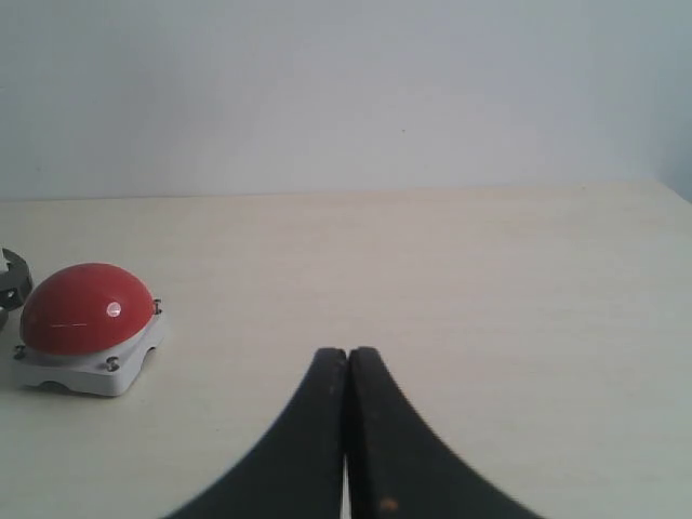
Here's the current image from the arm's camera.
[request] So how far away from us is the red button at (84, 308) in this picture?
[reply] 381 mm
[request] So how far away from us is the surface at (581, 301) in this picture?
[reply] 482 mm
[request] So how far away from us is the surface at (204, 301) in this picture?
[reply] 506 mm
